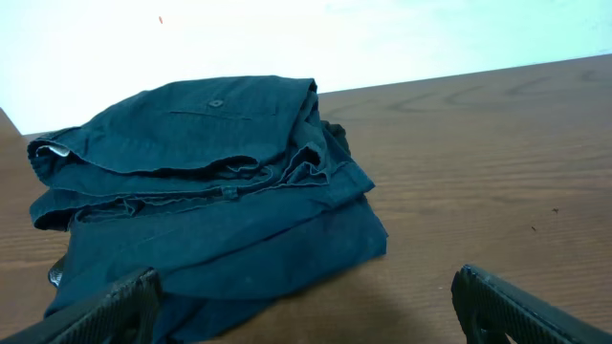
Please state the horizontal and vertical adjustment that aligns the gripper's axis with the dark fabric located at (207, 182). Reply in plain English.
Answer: You'd move 7.9 cm to the left and 4.3 cm down.
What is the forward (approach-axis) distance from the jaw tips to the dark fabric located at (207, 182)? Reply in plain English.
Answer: 14.5 cm in the pointing direction.
